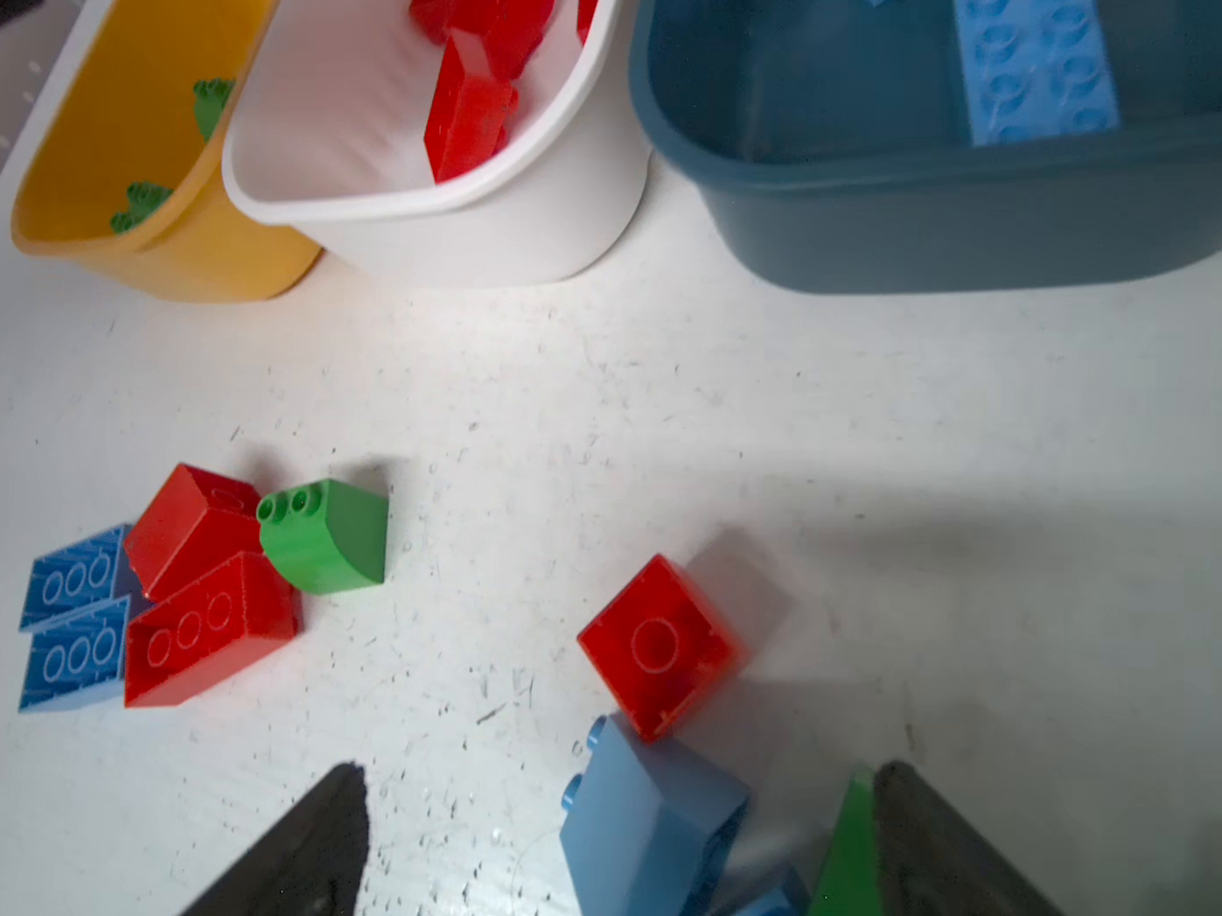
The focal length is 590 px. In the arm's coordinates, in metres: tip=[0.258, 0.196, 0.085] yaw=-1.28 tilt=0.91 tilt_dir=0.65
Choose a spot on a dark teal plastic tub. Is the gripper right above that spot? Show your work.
Dark teal plastic tub: pixel (795, 89)
Where the gripper would land: (721, 755)
Offset right in the picture ≈ 0.041 m
Offset up in the picture ≈ 0.199 m
Picture right, in the arm's axes = (cos(yaw), sin(yaw)) = (cos(-1.28), sin(-1.28)) = (0.287, -0.958)
Picture up, in the arm's axes = (-sin(yaw), cos(yaw)) = (0.958, 0.287)
Move = offset right * picture right + offset up * picture up = 0.041 * (0.287, -0.958) + 0.199 * (0.958, 0.287) = (0.202, 0.018) m
Goal = tip + move = (0.258, 0.196) + (0.202, 0.018) = (0.460, 0.214) m
Distance to move = sqrt(0.202^2 + 0.018^2) = 0.203 m
Lined up (within 0.02 m)? 0.203 >= 0.02, so no
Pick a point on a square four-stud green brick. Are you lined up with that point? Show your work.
Square four-stud green brick: pixel (323, 520)
Where the gripper would land: (721, 755)
Offset right in the picture ≈ -0.127 m
Offset up in the picture ≈ 0.066 m
Picture right, in the arm's axes = (cos(yaw), sin(yaw)) = (cos(-1.28), sin(-1.28)) = (0.287, -0.958)
Picture up, in the arm's axes = (-sin(yaw), cos(yaw)) = (0.958, 0.287)
Move = offset right * picture right + offset up * picture up = -0.127 * (0.287, -0.958) + 0.066 * (0.958, 0.287) = (0.027, 0.141) m
Goal = tip + move = (0.258, 0.196) + (0.027, 0.141) = (0.285, 0.337) m
Distance to move = sqrt(0.027^2 + 0.141^2) = 0.144 m
Lined up (within 0.02 m)? 0.144 >= 0.02, so no
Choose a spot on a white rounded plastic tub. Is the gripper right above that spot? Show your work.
White rounded plastic tub: pixel (323, 163)
Where the gripper would land: (721, 755)
Offset right in the picture ≈ -0.153 m
Offset up in the picture ≈ 0.216 m
Picture right, in the arm's axes = (cos(yaw), sin(yaw)) = (cos(-1.28), sin(-1.28)) = (0.287, -0.958)
Picture up, in the arm's axes = (-sin(yaw), cos(yaw)) = (0.958, 0.287)
Move = offset right * picture right + offset up * picture up = -0.153 * (0.287, -0.958) + 0.216 * (0.958, 0.287) = (0.163, 0.209) m
Goal = tip + move = (0.258, 0.196) + (0.163, 0.209) = (0.421, 0.405) m
Distance to move = sqrt(0.163^2 + 0.209^2) = 0.265 m
Lined up (within 0.02 m)? 0.265 >= 0.02, so no
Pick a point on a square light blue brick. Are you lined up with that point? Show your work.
Square light blue brick: pixel (1029, 28)
Where the gripper would land: (721, 755)
Offset right in the picture ≈ 0.103 m
Offset up in the picture ≈ 0.172 m
Picture right, in the arm's axes = (cos(yaw), sin(yaw)) = (cos(-1.28), sin(-1.28)) = (0.287, -0.958)
Picture up, in the arm's axes = (-sin(yaw), cos(yaw)) = (0.958, 0.287)
Move = offset right * picture right + offset up * picture up = 0.103 * (0.287, -0.958) + 0.172 * (0.958, 0.287) = (0.194, -0.049) m
Goal = tip + move = (0.258, 0.196) + (0.194, -0.049) = (0.452, 0.147) m
Distance to move = sqrt(0.194^2 + (-0.049)^2) = 0.200 m
Lined up (within 0.02 m)? 0.200 >= 0.02, so no
